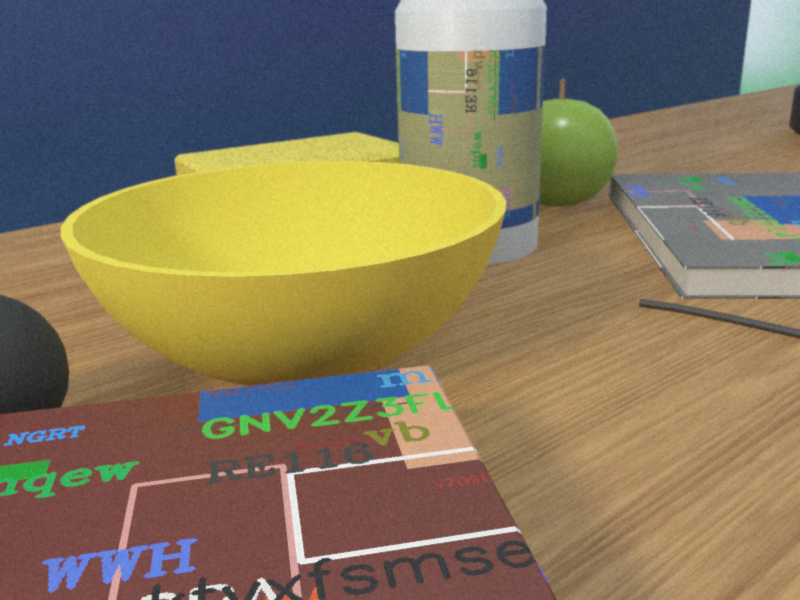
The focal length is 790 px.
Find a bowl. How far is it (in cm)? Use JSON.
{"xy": [284, 236], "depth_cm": 30.3}
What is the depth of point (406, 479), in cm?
14.6
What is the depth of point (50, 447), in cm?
16.0
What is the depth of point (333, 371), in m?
0.214
